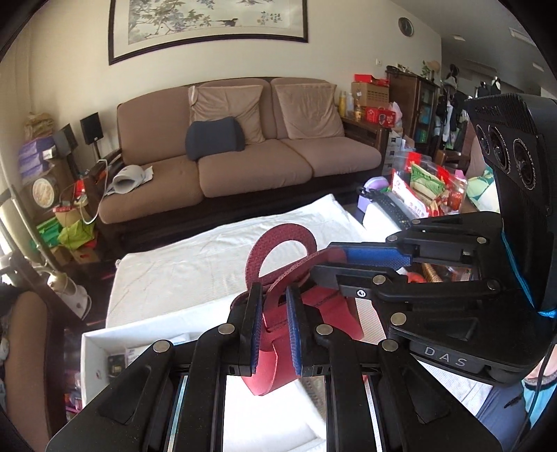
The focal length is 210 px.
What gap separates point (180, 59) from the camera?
3.766ft

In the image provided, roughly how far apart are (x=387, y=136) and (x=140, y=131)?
185.2 centimetres

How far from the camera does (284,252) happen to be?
61.8 centimetres

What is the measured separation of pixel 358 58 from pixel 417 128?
1078 millimetres

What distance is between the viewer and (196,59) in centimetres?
119.8

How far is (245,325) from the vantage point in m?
0.082

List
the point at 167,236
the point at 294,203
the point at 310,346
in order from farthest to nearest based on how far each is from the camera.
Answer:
1. the point at 294,203
2. the point at 167,236
3. the point at 310,346

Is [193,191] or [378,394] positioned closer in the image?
[378,394]

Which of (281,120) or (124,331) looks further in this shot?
(281,120)

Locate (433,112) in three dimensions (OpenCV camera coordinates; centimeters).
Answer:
(208.3, -154.1, 189.2)

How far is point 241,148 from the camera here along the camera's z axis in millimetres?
1322

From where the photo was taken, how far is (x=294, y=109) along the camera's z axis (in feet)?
4.741

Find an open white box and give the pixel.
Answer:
[94, 351]

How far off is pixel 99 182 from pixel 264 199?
3.311 feet

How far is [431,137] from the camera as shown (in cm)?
213.7

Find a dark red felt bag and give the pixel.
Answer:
(334,313)

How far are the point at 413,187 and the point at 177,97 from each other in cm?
150.2

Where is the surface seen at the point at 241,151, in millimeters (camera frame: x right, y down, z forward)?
(-205, -505, 1300)

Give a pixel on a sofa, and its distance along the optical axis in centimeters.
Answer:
(244, 163), 114.5 centimeters

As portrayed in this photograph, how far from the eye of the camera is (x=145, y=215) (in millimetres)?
990
